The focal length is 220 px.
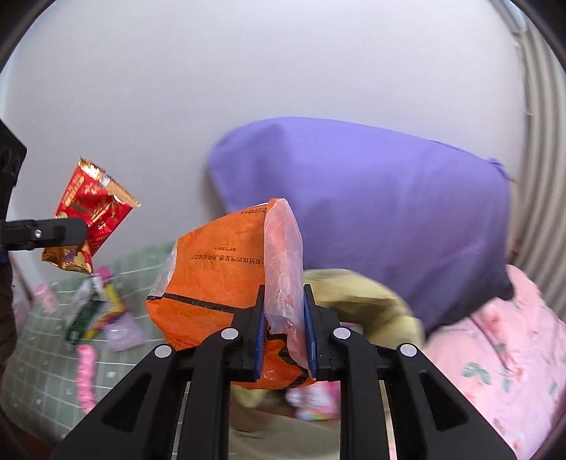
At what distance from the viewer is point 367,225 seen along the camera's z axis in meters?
0.324

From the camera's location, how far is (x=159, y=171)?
0.338m

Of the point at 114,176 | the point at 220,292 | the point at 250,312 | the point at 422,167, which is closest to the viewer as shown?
the point at 250,312

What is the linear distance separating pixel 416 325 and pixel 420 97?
544 mm

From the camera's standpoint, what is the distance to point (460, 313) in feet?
1.770

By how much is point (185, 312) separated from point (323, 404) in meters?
0.163

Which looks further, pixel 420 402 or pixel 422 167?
pixel 422 167

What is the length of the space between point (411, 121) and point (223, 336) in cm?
58.9

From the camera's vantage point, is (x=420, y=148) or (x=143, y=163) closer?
(x=143, y=163)

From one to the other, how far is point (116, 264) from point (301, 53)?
1.866ft

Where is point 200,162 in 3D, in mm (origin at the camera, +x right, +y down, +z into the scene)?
(-147, -134, 355)

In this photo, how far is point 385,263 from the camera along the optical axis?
341mm

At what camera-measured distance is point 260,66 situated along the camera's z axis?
29.6 cm

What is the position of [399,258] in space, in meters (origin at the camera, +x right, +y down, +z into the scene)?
(0.212, 0.037, 0.361)

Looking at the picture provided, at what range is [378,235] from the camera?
33.0 cm

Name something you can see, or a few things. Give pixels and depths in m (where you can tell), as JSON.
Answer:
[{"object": "purple pillow", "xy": [371, 197], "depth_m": 0.320}, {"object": "green checked cloth", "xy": [38, 354]}, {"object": "yellow trash bag", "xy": [368, 301], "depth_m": 0.213}, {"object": "orange plastic bag", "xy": [215, 279], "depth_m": 0.140}, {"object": "pink toy", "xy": [84, 371]}, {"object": "pink jar", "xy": [44, 293]}]

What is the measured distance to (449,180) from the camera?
1.256ft

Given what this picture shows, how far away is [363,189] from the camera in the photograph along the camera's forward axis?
0.318 meters
